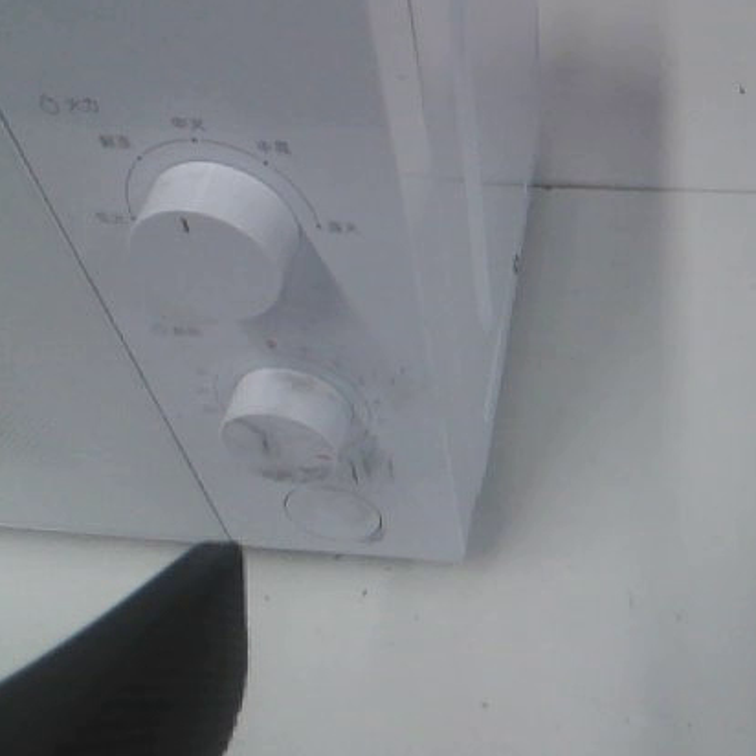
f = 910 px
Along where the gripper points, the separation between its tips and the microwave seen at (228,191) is 11.7 cm.
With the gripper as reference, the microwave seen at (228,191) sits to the left.
